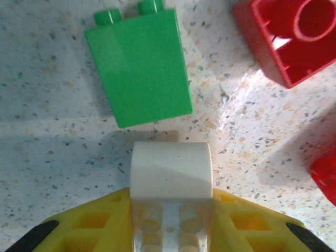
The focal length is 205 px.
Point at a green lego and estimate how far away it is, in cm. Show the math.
Position in the image: (139, 65)
Opposite edges: (129, 18), (151, 122)
Size in pixels = √((151 − 129)² + (122 − 18)²) = 106 px
Physical size ≈ 3.8 cm
Distance = focal length × physical size / size in pixels = 205 × 3.8 / 106 = 7.3 cm
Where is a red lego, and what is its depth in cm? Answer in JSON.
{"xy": [291, 36], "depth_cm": 6.5}
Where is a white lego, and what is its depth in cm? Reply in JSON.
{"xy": [170, 176], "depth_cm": 7.8}
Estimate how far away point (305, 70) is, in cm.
6.8
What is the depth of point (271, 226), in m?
0.062
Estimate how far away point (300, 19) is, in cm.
6.7
